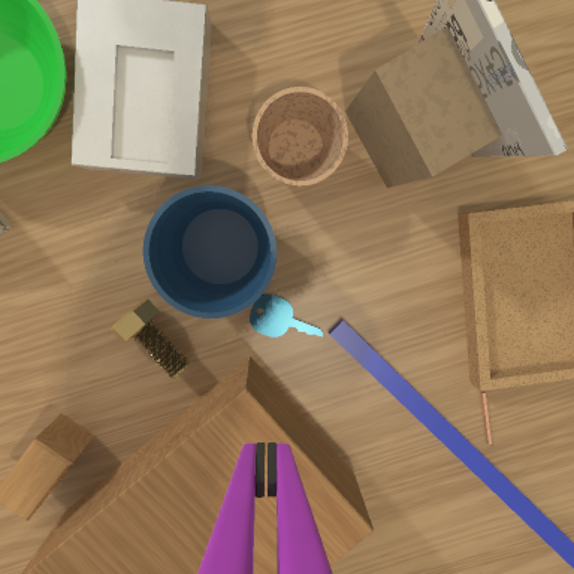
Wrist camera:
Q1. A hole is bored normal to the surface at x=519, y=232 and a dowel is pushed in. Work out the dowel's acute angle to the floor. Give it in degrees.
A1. 90

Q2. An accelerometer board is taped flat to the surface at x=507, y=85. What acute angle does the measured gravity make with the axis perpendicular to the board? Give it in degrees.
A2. 78

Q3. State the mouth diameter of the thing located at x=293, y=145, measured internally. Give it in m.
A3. 0.04

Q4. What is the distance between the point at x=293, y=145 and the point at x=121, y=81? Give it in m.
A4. 0.10

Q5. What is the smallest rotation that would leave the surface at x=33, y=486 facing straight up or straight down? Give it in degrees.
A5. 0

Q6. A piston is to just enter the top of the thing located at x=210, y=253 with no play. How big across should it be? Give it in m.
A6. 0.06

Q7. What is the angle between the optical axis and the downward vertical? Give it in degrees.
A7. 8

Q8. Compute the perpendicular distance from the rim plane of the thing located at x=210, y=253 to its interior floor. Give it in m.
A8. 0.05

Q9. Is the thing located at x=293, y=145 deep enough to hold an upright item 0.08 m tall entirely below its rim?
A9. No.

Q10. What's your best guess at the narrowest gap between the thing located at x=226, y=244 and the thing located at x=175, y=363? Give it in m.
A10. 0.02

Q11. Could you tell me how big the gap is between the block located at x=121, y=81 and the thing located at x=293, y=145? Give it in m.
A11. 0.03

